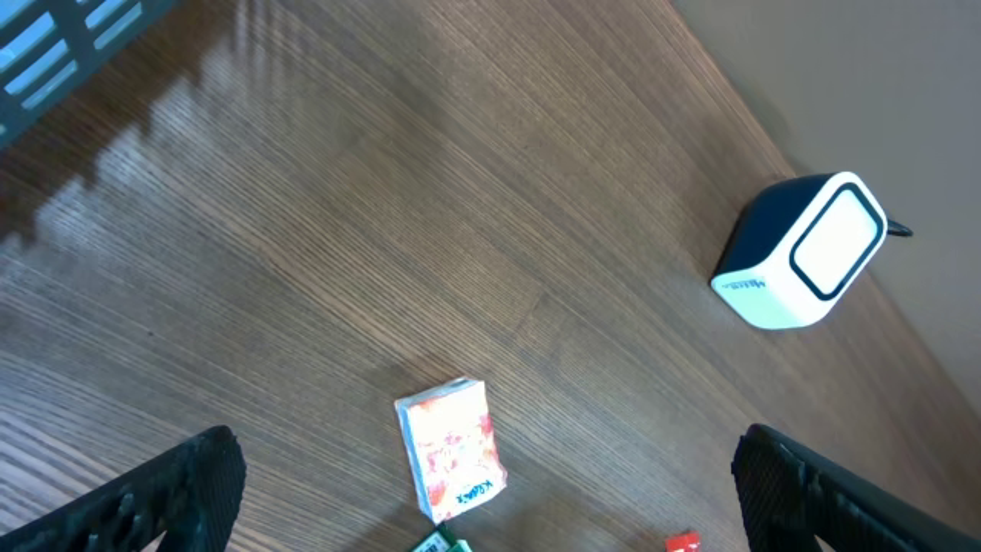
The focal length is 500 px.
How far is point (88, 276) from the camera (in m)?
0.242
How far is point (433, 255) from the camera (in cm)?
32.5
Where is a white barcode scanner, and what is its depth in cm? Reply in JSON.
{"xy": [813, 227], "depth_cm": 39.1}
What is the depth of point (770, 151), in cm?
49.0
